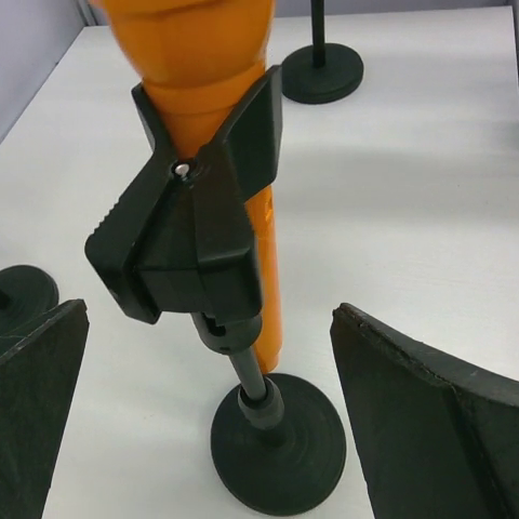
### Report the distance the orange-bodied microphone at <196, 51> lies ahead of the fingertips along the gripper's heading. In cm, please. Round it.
About 2 cm, forward only.

